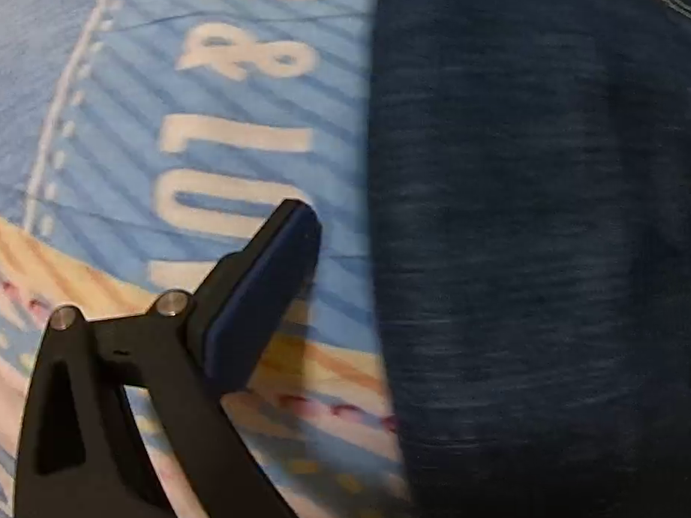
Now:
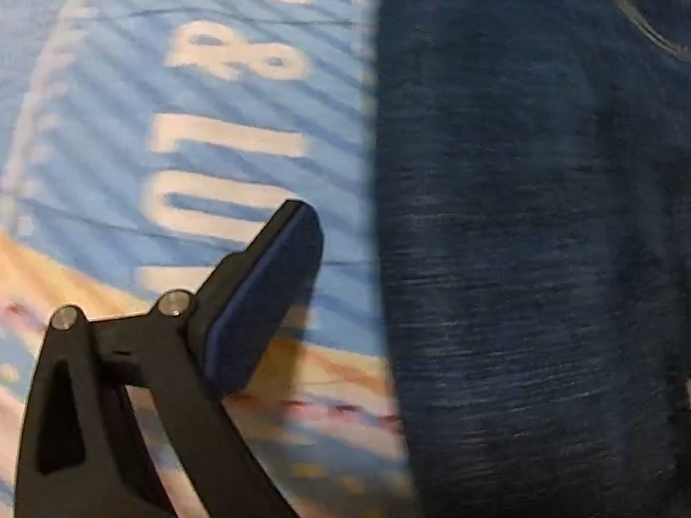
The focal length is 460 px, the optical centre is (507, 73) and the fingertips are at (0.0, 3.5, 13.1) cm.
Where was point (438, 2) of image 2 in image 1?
out of view
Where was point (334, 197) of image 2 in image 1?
[337, 191]
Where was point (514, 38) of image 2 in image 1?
[515, 13]
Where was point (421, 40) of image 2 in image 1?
[413, 22]
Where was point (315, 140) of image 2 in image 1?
[321, 134]
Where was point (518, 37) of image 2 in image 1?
[520, 12]
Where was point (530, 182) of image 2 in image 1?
[534, 167]
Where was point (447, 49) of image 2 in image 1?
[441, 29]
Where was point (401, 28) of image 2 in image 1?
[394, 12]
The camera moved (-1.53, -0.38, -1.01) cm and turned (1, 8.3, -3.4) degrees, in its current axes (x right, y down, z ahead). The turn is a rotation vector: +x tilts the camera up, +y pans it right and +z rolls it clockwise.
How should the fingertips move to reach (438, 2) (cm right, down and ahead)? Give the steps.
Same point in image 1: out of view, so can't triangulate
Depth by eye ≈ 11.7 cm
Right of the camera = (x − centre x) × depth / focal length = (438 − 507) × 11.7 / 460 = -1.8 cm
Down from the camera = (y − centre y) × depth / focal length = (2 − 73) × 11.7 / 460 = -1.8 cm
Offset = (right, down, depth) − fingertips = (-1.8, -1.8, 11.7) − (0.0, 3.5, 13.1) = (-1.8, -5.3, -1.4) cm
Is that point where the fingertips would close? no
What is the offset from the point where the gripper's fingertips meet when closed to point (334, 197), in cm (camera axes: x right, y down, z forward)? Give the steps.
Same point in image 1: (337, 191)
Lens distortion: large, but it has little effect on this depth
With the camera's turn undone = (337, 191) rotated by (-1, -8.3, 3.4) degrees = (248, 195)
Disparity in x = 248 − 334 = -86 px
Pixels from centre = 248 − 507 = -259 px
Depth = (focal length × move right − pixels from centre × move ahead) / disparity = (460 × (-1.53) − (-259) × (-1.01)) / (-86) = (-703.8 − 261.59) / (-86) = -965.39 / (-86) = 11.2 cm
Right of the camera ≈ -4.6 cm
Down from the camera ≈ 3.3 cm
Offset = (right, down, depth) − fingertips = (-4.6, 3.3, 11.2) − (0.0, 3.5, 13.1) = (-4.6, -0.2, -1.9) cm
Is that point where the fingertips would close? maybe
